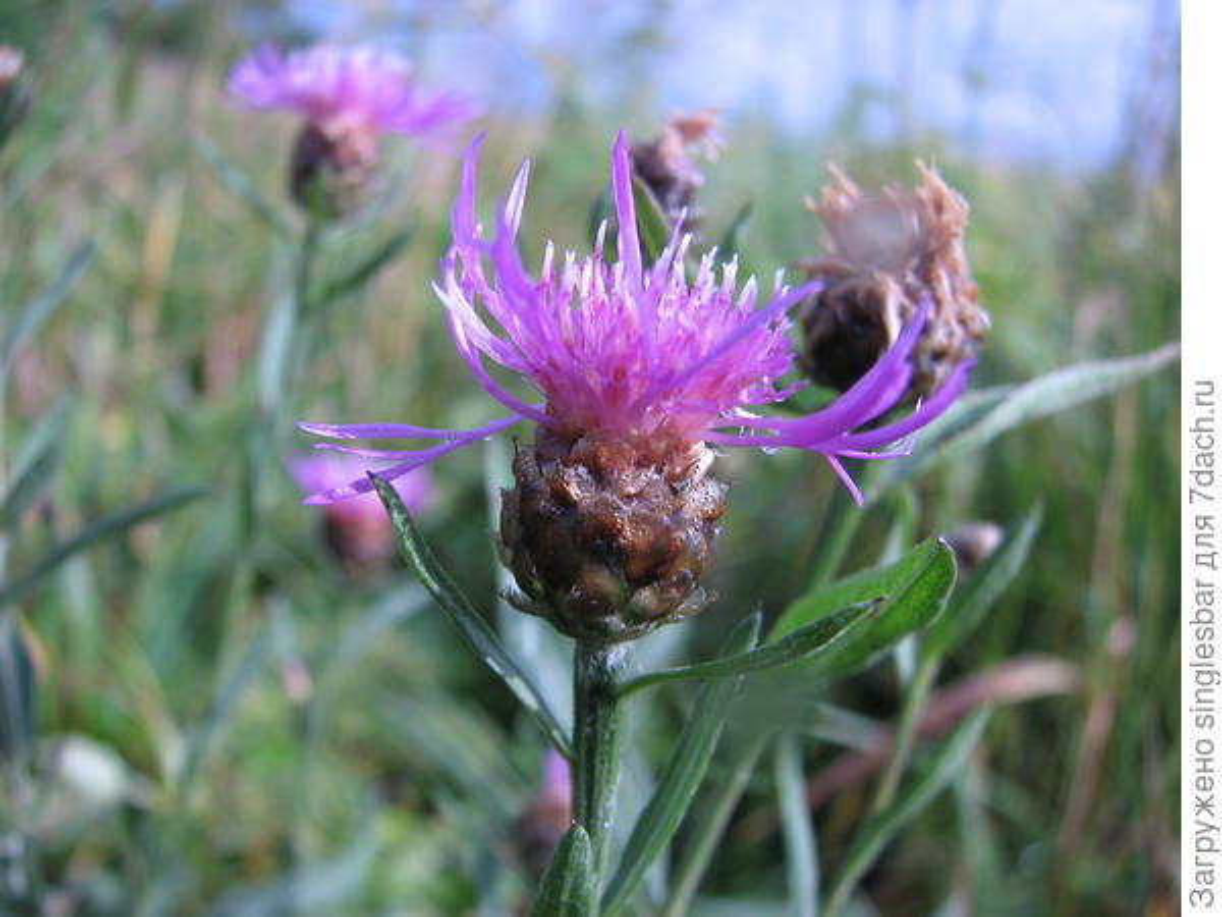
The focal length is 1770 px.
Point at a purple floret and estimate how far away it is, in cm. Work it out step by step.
Pixel: (638, 347)
Endpoints: (302, 426), (956, 396)
Size in the image = √((956 − 302)² + (426 − 396)²) = 655 px
Actual size ≈ 4.3 cm
Distance from the camera = focal length × actual size / size in the image = 1770 × 4.3 / 655 = 11.6 cm
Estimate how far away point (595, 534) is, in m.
0.115
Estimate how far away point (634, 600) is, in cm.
11.6
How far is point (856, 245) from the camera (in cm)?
14.2
